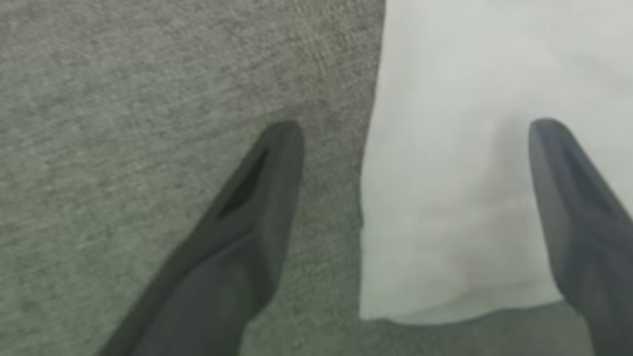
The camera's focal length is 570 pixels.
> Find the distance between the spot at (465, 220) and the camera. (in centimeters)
11.8 centimeters
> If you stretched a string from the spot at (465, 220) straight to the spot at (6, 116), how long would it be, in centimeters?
9.1 centimeters
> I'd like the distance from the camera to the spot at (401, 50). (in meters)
0.119 meters
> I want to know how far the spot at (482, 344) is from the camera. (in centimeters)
12.1 centimeters
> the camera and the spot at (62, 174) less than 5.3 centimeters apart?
No
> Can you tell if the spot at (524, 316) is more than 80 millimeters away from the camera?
Yes
